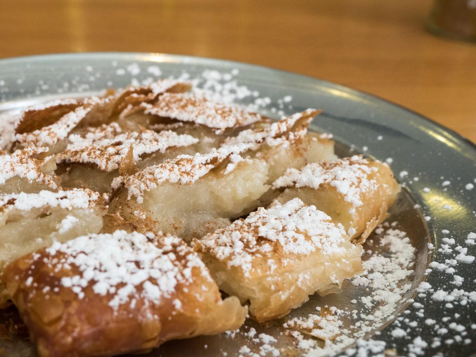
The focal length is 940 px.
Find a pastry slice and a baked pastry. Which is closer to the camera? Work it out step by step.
Pastry slice: at (116, 296), depth ≈ 24.5 cm
Baked pastry: at (123, 211), depth ≈ 29.5 cm
Compare the depths: 24.5 < 29.5
Closer to the camera: pastry slice
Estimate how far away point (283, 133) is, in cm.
32.9
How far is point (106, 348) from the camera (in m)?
0.24
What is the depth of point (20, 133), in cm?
33.4
